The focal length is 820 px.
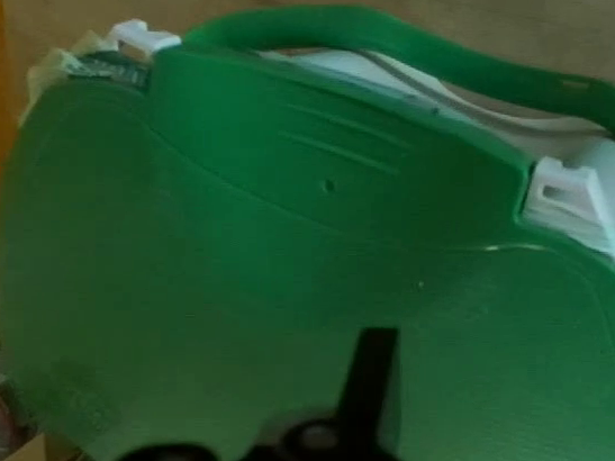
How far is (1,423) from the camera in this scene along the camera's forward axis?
1.711 feet

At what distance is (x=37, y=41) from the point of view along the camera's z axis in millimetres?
583

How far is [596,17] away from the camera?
411mm

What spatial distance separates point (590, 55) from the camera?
1.374 feet

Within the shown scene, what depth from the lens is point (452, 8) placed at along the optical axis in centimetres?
44.5

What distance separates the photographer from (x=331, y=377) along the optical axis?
25.5 cm
